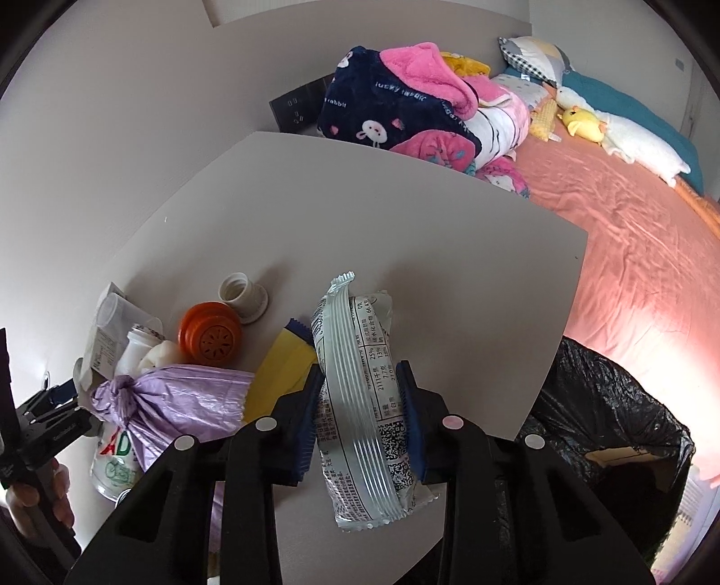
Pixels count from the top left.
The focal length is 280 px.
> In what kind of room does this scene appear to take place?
The scene appears to take place in a bedroom.
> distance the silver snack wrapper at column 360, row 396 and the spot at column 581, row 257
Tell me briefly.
I get 19.9 cm.
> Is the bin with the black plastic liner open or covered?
The bin with the black plastic liner is open.
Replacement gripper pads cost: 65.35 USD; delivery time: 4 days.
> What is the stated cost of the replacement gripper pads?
The stated cost of the replacement gripper pads is 65.35 USD.
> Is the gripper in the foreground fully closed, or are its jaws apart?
The jaws of the gripper are apart, with a wrapper between them.
